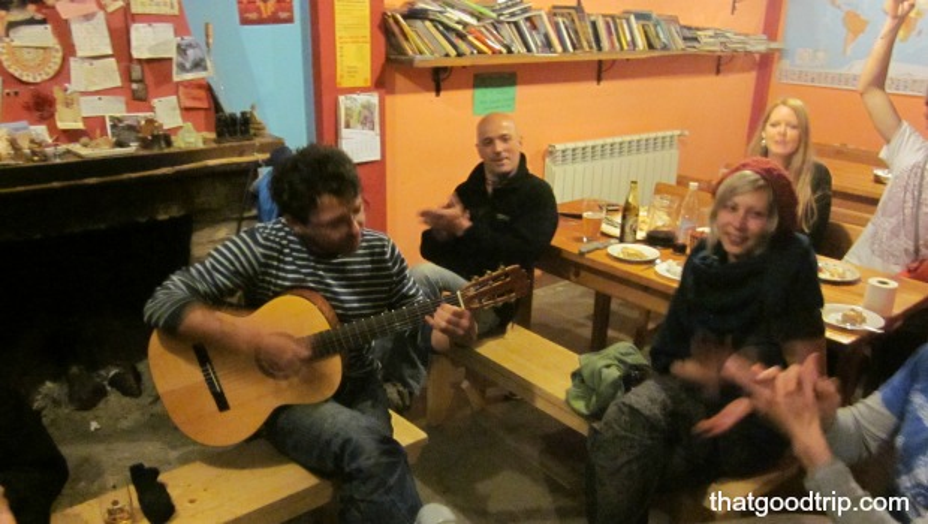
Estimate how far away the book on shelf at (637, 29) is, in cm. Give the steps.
Edge pixels: (632, 13), (641, 50)
Actual span ≈ 20.9 cm
Apparent span = √((641 - 632)² + (50 - 13)²) = 38 px
Focal length ≈ 730 px
Distance = focal length · actual span / apparent span = 730 · 20.9 / 38 = 401.5 cm
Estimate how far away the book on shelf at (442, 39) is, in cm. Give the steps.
Edge pixels: (425, 20), (455, 56)
Actual span ≈ 20.4 cm
Apparent span = √((455 - 425)² + (56 - 20)²) = 47 px
Distance = focal length · actual span / apparent span = 730 · 20.4 / 47 = 316.9 cm
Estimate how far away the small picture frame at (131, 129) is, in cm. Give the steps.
Edge pixels: (105, 122), (154, 118)
Actual span ≈ 18.9 cm
Apparent span = √((154 - 105)² + (122 - 118)²) = 49 px
Distance = focal length · actual span / apparent span = 730 · 18.9 / 49 = 281.6 cm
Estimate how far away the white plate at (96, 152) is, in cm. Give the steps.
Edge pixels: (64, 148), (135, 152)
Actual span ≈ 25.7 cm
Apparent span = √((135 - 64)² + (152 - 148)²) = 71 px
Distance = focal length · actual span / apparent span = 730 · 25.7 / 71 = 264.2 cm
